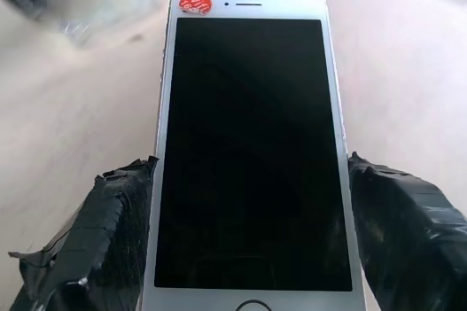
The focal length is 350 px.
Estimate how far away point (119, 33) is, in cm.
20.0
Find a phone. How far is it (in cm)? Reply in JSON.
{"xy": [253, 271], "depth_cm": 8.9}
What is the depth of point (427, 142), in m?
0.160
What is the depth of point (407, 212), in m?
0.068
